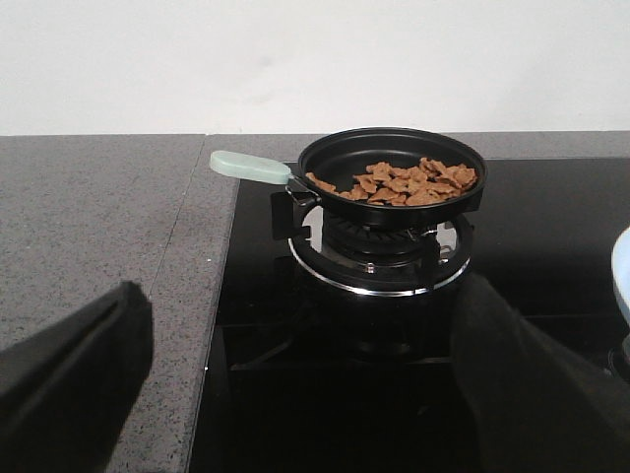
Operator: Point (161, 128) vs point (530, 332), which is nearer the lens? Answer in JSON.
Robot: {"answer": "point (530, 332)"}
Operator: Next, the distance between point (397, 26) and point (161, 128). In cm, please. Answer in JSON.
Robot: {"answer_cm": 36}
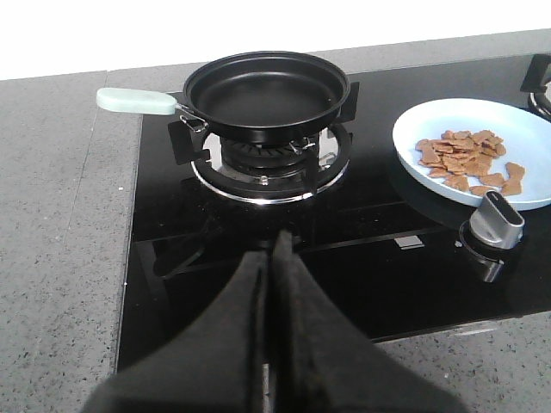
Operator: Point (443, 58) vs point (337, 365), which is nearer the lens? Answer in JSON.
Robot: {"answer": "point (337, 365)"}
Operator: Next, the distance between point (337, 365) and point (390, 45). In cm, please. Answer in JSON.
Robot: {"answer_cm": 72}
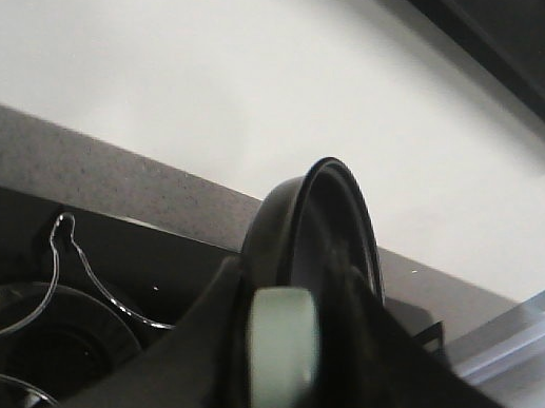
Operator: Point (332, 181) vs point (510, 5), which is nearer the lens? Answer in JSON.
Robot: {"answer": "point (332, 181)"}
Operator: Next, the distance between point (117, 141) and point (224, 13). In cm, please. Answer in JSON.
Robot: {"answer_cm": 18}
